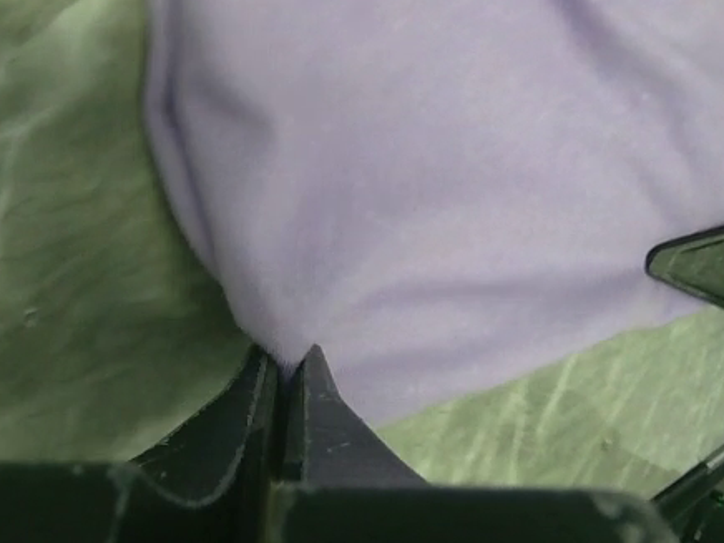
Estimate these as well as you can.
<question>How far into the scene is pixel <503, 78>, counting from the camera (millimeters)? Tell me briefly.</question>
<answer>The camera is 212 millimeters from pixel <503, 78>.</answer>
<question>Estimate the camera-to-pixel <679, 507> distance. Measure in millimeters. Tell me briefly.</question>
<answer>The depth is 479 millimeters.</answer>
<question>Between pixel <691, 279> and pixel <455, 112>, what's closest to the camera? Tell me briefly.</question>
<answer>pixel <455, 112></answer>
